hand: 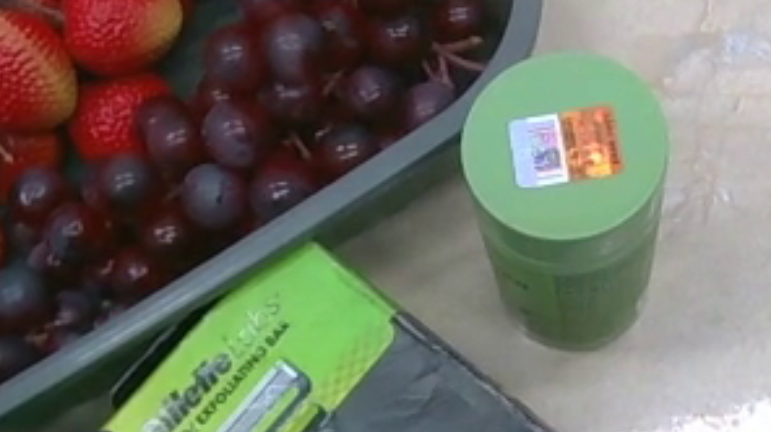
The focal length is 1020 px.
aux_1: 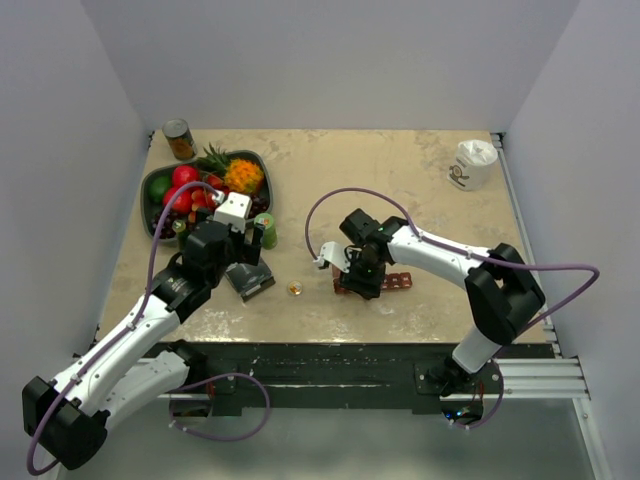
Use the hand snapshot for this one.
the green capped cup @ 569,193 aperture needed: 47 millimetres.
